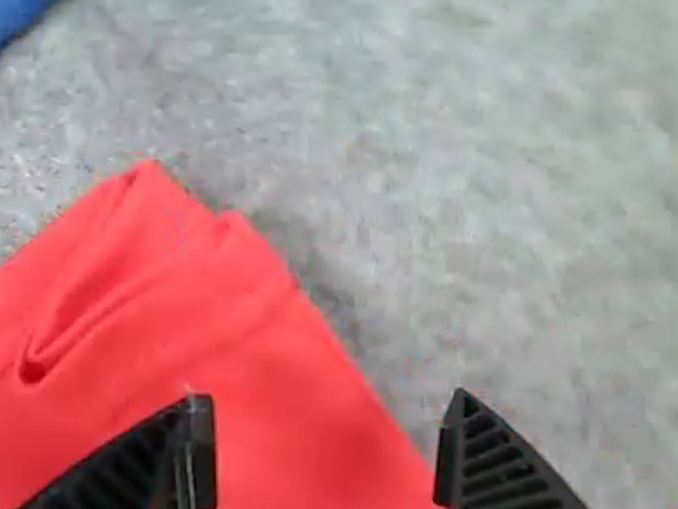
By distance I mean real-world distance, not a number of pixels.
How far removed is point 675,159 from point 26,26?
0.419ft

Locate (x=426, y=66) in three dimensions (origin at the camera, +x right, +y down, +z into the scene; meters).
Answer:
(0.016, -0.035, 0.152)

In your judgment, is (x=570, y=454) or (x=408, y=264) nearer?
(x=408, y=264)

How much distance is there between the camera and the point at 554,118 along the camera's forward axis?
0.160 meters

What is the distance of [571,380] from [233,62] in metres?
0.101

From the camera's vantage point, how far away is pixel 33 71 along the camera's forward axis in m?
0.141

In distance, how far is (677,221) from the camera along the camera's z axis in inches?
6.72

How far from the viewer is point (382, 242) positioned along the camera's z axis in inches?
6.41

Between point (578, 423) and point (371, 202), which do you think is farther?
point (578, 423)

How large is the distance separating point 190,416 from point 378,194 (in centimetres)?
6.3

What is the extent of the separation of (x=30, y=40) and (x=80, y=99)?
0.044 ft

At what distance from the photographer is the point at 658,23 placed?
0.514ft

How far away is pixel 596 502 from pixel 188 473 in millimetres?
118

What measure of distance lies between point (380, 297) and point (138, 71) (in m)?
0.067

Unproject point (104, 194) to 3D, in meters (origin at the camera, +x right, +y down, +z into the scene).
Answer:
(-0.045, -0.012, 0.148)

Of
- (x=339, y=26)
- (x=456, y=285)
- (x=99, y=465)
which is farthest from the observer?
(x=456, y=285)

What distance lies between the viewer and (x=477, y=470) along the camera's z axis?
0.109 metres

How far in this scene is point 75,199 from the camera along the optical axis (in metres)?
0.150

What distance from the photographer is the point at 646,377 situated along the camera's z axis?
183mm

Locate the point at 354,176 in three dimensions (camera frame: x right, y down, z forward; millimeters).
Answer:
(3, -15, 157)

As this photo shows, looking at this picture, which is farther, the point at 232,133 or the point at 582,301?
the point at 582,301

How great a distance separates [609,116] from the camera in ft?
0.529

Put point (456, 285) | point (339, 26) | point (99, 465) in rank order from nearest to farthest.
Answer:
point (99, 465) < point (339, 26) < point (456, 285)
